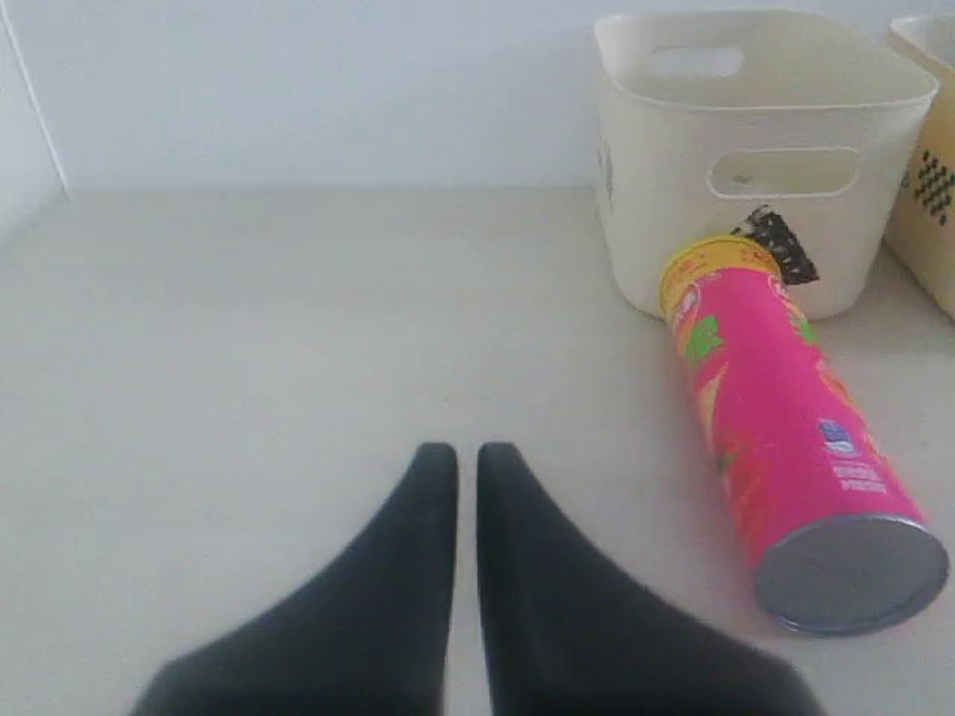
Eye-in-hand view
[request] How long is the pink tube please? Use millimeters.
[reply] around 219 millimeters
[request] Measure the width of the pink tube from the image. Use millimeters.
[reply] around 61 millimeters
